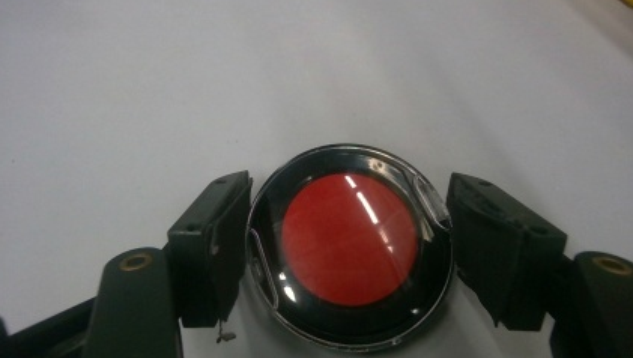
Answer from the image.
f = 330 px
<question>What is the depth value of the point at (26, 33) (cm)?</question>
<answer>~14.6 centimetres</answer>
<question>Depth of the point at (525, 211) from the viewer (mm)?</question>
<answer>~70 millimetres</answer>
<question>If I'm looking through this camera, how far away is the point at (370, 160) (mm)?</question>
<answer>~93 millimetres</answer>
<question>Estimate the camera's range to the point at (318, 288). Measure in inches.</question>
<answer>~3.1 inches</answer>
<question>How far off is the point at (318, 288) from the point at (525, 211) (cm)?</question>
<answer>~4.9 centimetres</answer>
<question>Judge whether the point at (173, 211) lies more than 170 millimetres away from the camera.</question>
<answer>no</answer>
